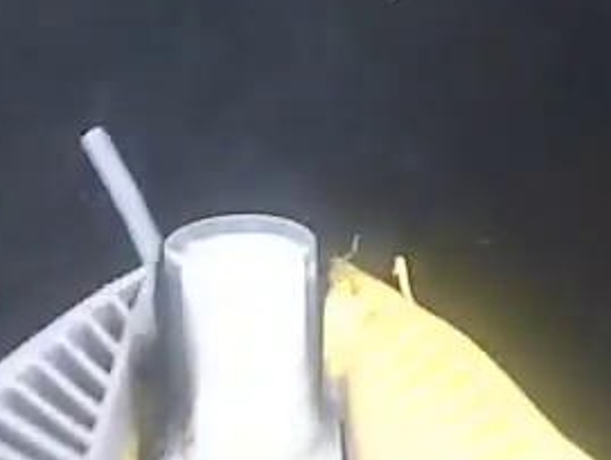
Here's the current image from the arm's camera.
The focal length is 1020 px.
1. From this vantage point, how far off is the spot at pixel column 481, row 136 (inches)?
7.6
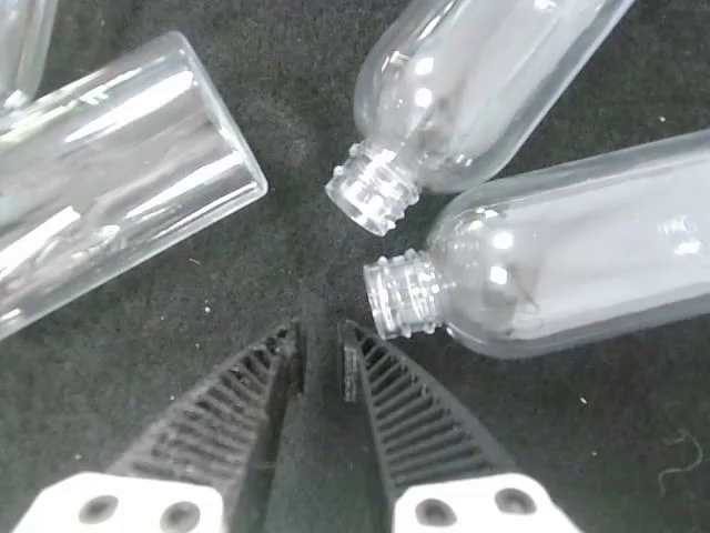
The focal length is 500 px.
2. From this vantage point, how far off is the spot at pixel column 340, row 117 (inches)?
5.5
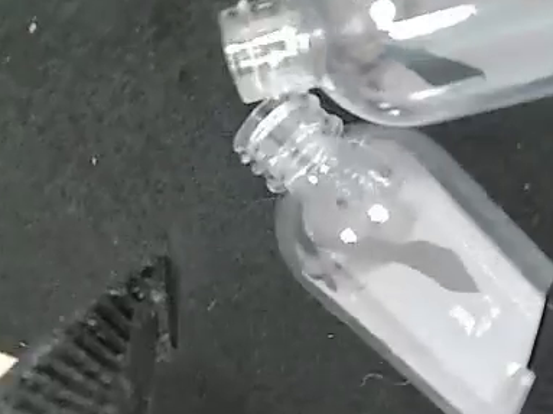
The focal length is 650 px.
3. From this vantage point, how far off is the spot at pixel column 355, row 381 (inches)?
7.4
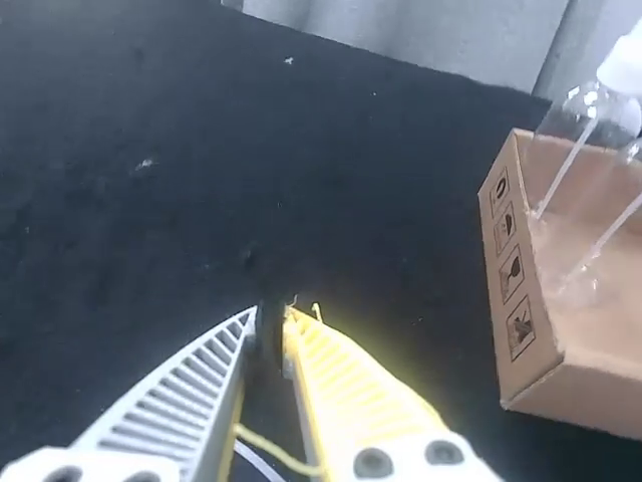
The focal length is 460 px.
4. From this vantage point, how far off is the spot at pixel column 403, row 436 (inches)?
3.2
